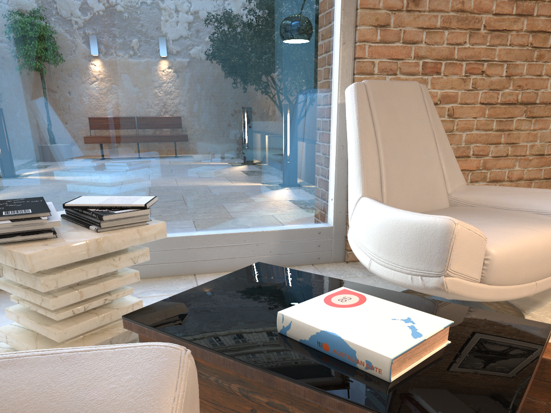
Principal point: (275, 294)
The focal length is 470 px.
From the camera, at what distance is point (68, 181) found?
2392 millimetres

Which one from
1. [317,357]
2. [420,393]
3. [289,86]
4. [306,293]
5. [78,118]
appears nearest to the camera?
[420,393]

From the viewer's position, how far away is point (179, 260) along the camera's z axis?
2.61 m

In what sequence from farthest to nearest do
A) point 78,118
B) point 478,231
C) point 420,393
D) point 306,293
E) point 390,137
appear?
point 78,118 → point 390,137 → point 478,231 → point 306,293 → point 420,393

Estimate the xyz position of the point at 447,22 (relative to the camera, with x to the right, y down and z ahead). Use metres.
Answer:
(0.91, -1.43, 2.47)

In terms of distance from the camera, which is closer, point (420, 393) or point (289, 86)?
point (420, 393)

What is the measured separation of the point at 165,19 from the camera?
225 cm

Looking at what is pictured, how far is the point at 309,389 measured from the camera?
36.9 inches

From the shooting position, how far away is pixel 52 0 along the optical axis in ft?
6.94

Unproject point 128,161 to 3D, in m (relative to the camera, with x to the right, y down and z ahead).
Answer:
(-0.76, -0.68, 2.43)

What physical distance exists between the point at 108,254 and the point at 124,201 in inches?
7.5

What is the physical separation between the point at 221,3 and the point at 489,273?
1.80m

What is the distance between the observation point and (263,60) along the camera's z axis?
241cm

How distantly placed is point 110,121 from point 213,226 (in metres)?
0.74

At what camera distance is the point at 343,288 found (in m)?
1.29

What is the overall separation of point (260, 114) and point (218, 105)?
9.0 inches

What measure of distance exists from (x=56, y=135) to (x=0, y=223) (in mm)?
1175

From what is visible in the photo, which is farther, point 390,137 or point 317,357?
point 390,137

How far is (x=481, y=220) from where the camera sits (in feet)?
6.19

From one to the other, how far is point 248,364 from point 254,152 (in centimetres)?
180

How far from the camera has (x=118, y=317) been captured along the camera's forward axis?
165cm

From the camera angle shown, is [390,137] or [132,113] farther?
[132,113]

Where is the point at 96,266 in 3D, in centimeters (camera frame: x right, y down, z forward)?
(-58, -9, 151)
